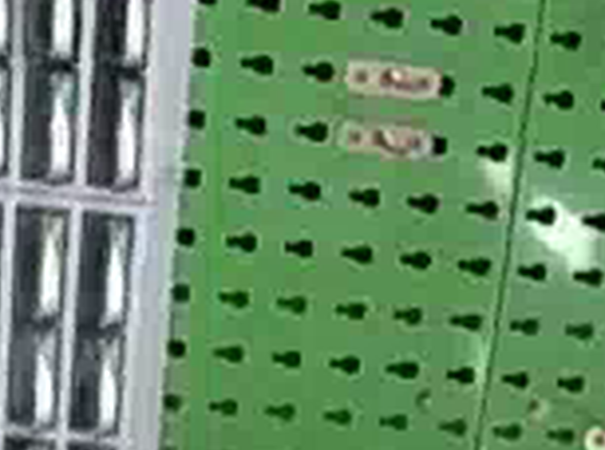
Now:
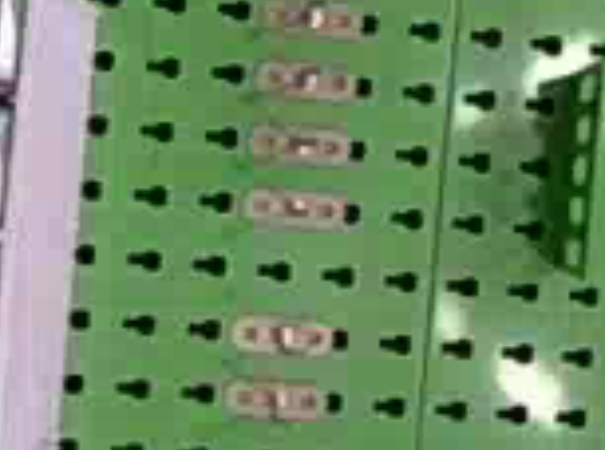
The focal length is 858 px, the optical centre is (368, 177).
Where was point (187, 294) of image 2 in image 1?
[303, 35]
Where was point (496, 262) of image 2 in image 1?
[599, 18]
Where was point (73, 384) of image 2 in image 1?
[196, 119]
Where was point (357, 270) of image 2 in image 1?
[466, 19]
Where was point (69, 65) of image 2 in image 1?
out of view
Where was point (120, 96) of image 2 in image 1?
out of view
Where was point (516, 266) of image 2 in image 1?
out of view
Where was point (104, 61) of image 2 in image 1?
out of view
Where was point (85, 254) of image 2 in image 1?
out of view
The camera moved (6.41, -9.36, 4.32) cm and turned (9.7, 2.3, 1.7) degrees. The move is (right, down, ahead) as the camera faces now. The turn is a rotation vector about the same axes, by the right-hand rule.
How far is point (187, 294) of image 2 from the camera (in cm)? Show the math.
Match in image 1: (303, 35)
Lens distortion: small
Without the rotation = (303, 35) rotated by (-9.7, -2.3, -1.7) degrees = (267, 184)
Parallax in y = 184 − 294 = -110 px
Pixels from centre = 184 − 177 = 7 px
Depth = (focal length × move down − pixels from centre × move ahead) / parallax = (858 × (-9.36) − 7 × 4.32) / (-110) = (-8030.88 − 30.24) / (-110) = -8061.12 / (-110) = 73.3 cm
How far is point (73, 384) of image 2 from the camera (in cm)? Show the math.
Match in image 1: (196, 119)
Lens distortion: small
Without the rotation = (196, 119) rotated by (-9.7, -2.3, -1.7) degrees = (160, 271)
Parallax in y = 271 − 384 = -113 px
Pixels from centre = 271 − 177 = 94 px
Depth = (focal length × move down − pixels from centre × move ahead) / parallax = (858 × (-9.36) − 94 × 4.32) / (-113) = (-8030.88 − 406.08) / (-113) = -8436.96 / (-113) = 74.7 cm
